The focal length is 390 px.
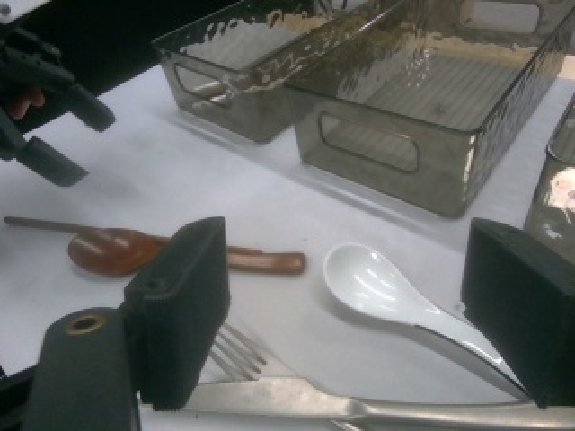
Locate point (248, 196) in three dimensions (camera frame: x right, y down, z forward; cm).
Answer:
(-3.2, -1.6, 33.6)

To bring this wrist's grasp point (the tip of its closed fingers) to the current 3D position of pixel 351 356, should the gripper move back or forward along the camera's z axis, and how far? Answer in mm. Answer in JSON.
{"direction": "forward", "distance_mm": 110}

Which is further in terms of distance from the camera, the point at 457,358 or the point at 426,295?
the point at 426,295

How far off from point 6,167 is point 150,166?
17.5cm

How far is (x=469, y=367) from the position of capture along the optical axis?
0.203m

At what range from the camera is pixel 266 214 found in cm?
31.7

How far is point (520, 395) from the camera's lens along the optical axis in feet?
0.616

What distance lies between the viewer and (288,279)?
269 mm

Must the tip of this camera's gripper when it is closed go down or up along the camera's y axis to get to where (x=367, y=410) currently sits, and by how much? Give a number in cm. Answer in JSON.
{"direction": "down", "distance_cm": 9.0}

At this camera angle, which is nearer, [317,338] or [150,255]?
[317,338]

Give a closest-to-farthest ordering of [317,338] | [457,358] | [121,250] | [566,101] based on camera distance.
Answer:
[457,358] → [317,338] → [121,250] → [566,101]

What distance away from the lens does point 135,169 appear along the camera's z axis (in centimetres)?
39.5

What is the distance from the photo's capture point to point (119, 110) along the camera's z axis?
49.1 cm

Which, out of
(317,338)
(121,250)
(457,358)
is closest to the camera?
(457,358)

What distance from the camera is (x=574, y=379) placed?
6.8 centimetres

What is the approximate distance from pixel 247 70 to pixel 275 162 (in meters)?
0.083

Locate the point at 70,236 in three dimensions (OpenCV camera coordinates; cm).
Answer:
(-18.4, 1.8, 34.3)

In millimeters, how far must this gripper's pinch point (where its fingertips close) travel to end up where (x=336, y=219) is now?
188

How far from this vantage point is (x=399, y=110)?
0.383 m

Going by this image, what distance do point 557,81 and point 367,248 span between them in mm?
293

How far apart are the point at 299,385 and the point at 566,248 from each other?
0.580 ft

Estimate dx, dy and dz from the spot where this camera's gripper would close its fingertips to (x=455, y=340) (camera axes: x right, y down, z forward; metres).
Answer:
(0.075, 0.060, 0.092)

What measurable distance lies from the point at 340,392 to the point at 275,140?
248mm

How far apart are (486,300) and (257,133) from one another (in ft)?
1.036

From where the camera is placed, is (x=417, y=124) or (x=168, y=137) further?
(x=168, y=137)

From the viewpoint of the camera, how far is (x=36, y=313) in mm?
290

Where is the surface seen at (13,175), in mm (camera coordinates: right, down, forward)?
(-289, -43, 429)
